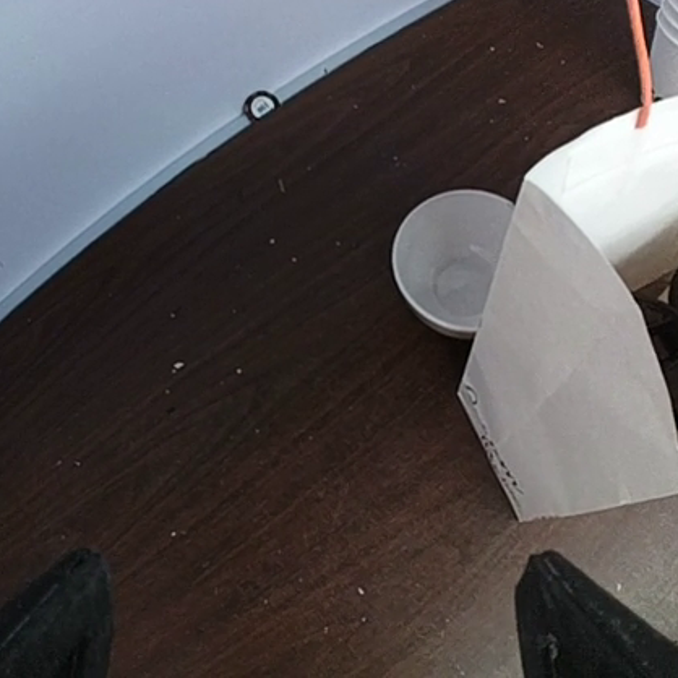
How big is the sideways gap from the hand to the bag @ column 563, row 394, and which way in centimeters?

Seen from the wrist camera, the bag @ column 563, row 394 is offset from the fingertips by 10.2 centimeters to the right.

how far do the fingers have to go forward to get to the orange handle @ column 643, row 46
Use centimeters.

The remaining forward travel before the fingers are even with the orange handle @ column 643, row 46 is 11.1 centimeters.

Approach-axis distance from fingertips to the bag @ column 563, row 394, please. Use centimeters.

In the gripper's forward direction, the gap from the tips to the bag @ column 563, row 394 measures 11.1 centimeters.

Determine whether the black lid @ column 675, row 341 or the white bowl @ column 448, row 244 is closer to the gripper's fingertip.

Between the black lid @ column 675, row 341 and the white bowl @ column 448, row 244, my fingertips are closest to the black lid.

how much to move the arm left or right and up or down so it lines up with the orange handle @ column 643, row 46
Use centimeters.

The end effector points straight at the orange handle @ column 643, row 46 after shifting 11.3 centimeters to the right and 10.6 centimeters up.

